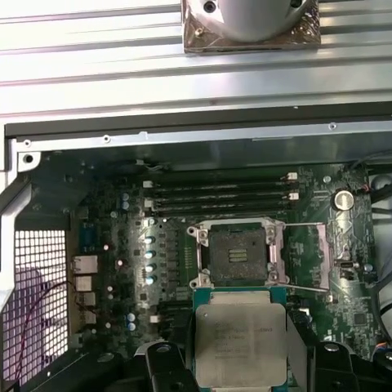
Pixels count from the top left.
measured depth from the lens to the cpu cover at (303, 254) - 0.328 m
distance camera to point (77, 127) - 0.205 m
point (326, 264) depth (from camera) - 0.325 m
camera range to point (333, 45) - 0.367 m
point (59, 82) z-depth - 0.395 m
